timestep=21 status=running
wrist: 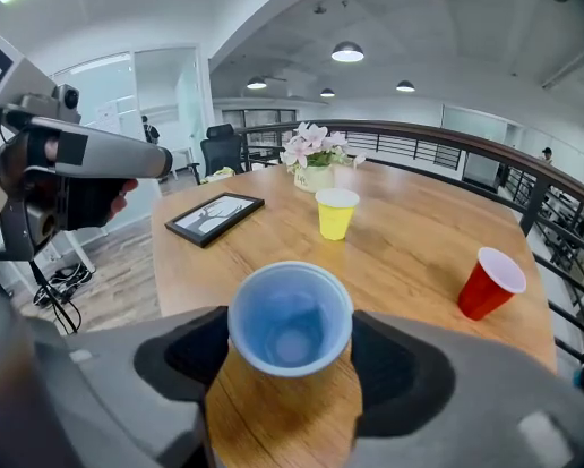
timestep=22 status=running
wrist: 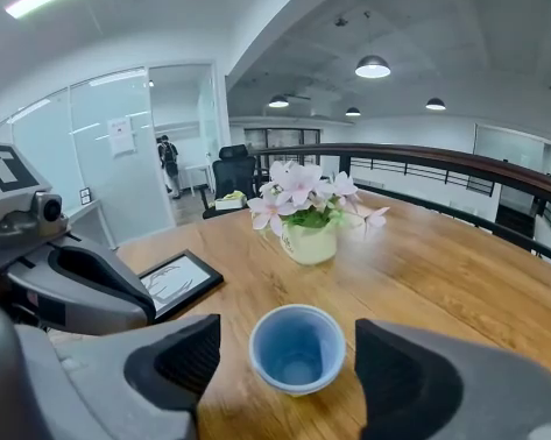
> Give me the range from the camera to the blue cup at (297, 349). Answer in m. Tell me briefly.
Roughly 0.16 m from the viewpoint.
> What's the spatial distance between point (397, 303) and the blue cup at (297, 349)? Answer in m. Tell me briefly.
0.18 m
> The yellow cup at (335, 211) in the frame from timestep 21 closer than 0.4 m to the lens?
yep
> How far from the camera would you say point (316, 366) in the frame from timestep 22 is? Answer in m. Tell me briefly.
Roughly 0.15 m from the viewpoint.
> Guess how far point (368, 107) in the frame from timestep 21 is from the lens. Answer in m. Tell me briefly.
Close to 4.62 m.
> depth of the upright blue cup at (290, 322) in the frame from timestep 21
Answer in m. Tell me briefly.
Approximately 0.11 m.
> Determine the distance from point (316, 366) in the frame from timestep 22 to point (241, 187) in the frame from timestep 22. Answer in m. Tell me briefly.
Straight line: 2.02 m.
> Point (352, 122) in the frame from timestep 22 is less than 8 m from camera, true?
yep
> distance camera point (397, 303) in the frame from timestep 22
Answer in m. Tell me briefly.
Close to 0.22 m.
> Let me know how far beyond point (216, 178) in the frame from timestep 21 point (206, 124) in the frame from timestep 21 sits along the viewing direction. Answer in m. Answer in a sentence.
It's 0.53 m farther away.
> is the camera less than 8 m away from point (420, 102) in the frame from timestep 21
yep
